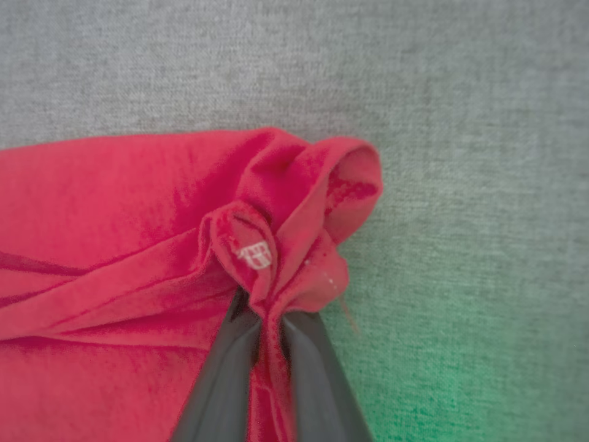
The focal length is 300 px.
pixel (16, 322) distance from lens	94 millimeters.
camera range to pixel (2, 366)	97 millimeters.
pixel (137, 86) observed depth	101 millimeters.
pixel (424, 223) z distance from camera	93 millimeters.
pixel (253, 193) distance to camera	84 millimeters.
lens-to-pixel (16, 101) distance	106 millimeters.
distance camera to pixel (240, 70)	98 millimeters.
